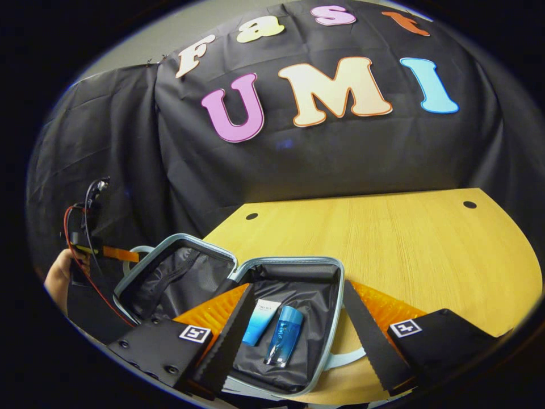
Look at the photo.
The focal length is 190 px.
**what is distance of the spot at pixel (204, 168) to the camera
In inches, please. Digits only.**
33.6

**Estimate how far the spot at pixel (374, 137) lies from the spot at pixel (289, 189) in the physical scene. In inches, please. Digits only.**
16.5

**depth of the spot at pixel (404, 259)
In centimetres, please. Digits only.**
32.1

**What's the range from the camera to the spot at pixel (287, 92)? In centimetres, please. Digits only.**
56.5

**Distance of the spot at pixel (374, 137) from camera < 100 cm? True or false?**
True

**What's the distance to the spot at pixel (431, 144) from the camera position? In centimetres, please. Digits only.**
45.1

